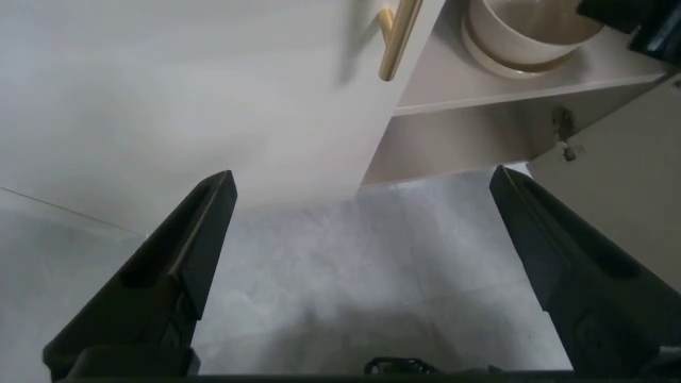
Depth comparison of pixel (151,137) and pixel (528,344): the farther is pixel (528,344).
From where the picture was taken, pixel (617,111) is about 53cm away.
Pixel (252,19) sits 20cm from the camera.
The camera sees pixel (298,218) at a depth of 78cm.
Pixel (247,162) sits 41cm from the camera.
